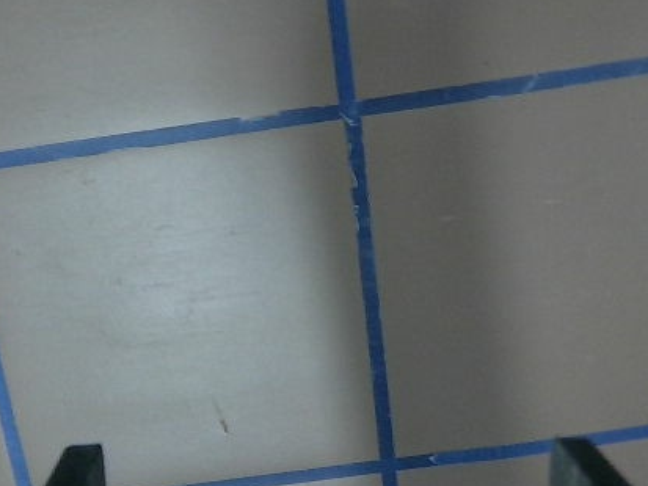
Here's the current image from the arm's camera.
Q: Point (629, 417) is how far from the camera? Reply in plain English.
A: 0.498 metres or so.
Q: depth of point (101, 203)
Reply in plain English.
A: The depth is 0.424 metres.
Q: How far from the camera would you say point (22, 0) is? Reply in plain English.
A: Somewhere near 0.385 metres.
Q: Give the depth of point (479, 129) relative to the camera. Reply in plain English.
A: I'd say 0.429 metres.
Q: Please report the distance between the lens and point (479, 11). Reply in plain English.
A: 0.407 metres.
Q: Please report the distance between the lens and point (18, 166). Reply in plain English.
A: It's 0.414 metres away.
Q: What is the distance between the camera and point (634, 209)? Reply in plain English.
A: 0.452 metres from the camera.
